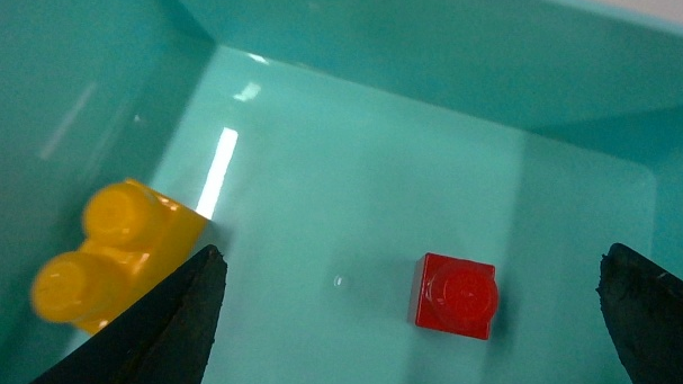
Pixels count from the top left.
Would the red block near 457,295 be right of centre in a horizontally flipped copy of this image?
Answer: no
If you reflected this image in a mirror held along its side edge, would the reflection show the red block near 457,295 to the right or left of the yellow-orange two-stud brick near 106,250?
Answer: left
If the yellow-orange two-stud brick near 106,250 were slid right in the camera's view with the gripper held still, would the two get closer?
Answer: yes
